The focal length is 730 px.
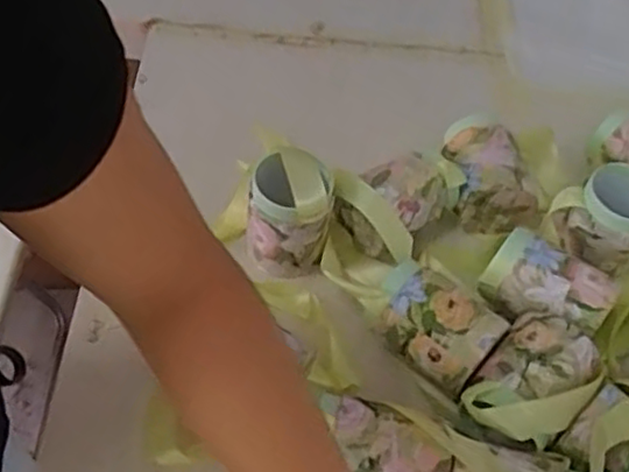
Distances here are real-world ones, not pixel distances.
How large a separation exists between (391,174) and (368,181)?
22 millimetres

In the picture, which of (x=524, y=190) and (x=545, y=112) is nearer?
(x=524, y=190)

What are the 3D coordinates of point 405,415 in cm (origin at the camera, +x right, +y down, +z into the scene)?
(6.4, 12.5, 51.9)

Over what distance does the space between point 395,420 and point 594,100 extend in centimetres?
47.0

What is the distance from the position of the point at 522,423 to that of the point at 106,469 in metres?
0.30

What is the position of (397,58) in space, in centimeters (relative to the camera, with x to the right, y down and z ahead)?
(9.8, -20.9, 86.2)

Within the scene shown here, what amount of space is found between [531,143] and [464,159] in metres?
0.09

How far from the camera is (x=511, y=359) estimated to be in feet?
1.84

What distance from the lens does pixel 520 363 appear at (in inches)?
21.77

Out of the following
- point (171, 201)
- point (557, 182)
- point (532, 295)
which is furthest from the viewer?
point (557, 182)

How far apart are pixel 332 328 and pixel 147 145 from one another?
1.112 ft

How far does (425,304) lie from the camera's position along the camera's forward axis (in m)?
0.57

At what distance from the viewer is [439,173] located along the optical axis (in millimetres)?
660

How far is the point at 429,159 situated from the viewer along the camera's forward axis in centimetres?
66.8

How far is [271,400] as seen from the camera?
37.1 cm

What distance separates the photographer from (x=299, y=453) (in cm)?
36.7

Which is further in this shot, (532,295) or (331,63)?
(331,63)

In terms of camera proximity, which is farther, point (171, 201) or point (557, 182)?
point (557, 182)

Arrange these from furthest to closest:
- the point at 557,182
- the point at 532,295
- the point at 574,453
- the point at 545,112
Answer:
the point at 545,112, the point at 557,182, the point at 532,295, the point at 574,453

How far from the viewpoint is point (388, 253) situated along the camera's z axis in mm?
655

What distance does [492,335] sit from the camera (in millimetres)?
567

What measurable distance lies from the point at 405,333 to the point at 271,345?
0.717 feet

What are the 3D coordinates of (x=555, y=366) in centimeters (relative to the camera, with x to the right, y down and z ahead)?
(17.8, 9.6, 55.2)
